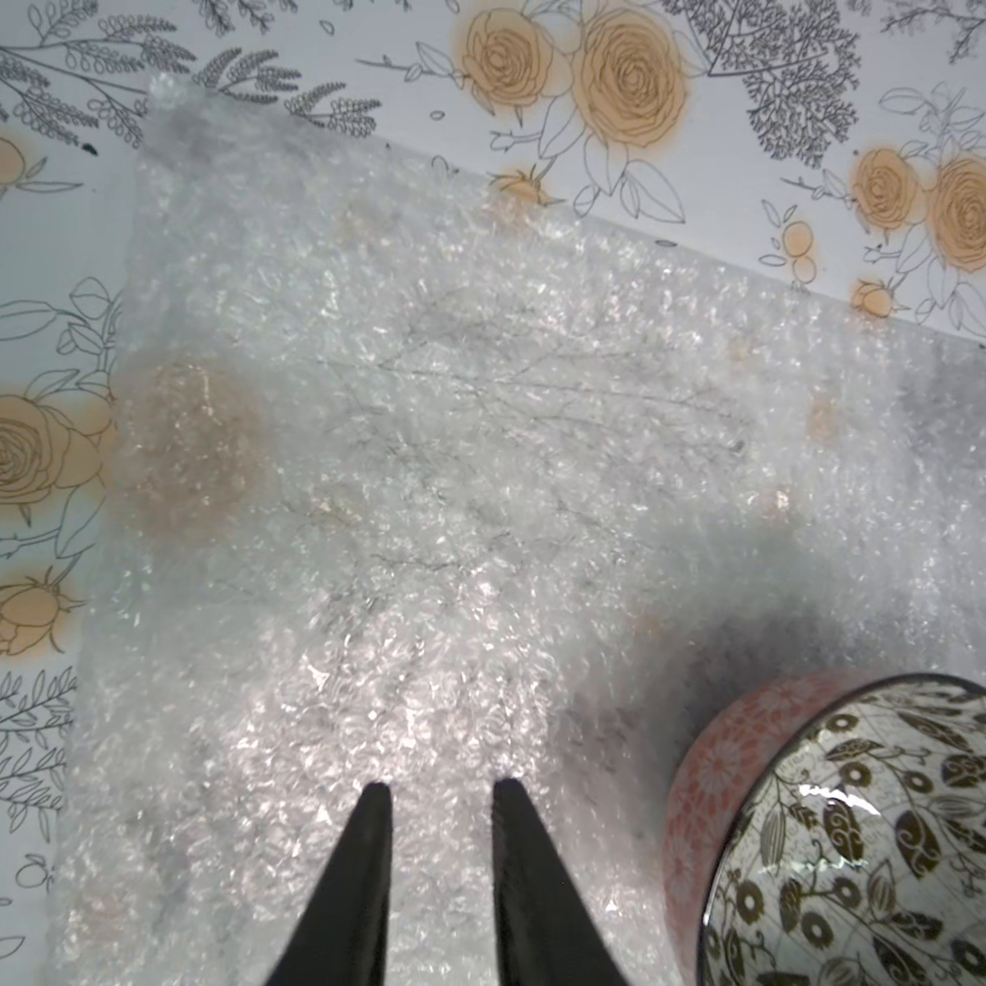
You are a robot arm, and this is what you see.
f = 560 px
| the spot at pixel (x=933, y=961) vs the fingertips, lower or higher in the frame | lower |
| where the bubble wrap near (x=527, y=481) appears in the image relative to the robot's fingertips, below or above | above |
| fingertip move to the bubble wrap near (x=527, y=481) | right: 2.9 cm, up: 1.2 cm, forward: 9.3 cm |
